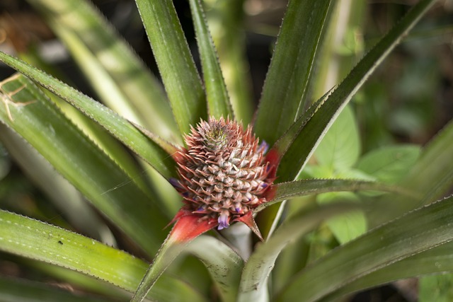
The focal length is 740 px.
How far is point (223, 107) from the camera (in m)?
0.691
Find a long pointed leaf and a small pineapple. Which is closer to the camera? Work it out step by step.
Long pointed leaf: pixel (328, 187), depth ≈ 54.4 cm
Small pineapple: pixel (223, 174), depth ≈ 62.2 cm
Depths: 54.4 < 62.2
Closer to the camera: long pointed leaf
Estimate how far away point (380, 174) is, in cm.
80.2
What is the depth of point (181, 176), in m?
0.650
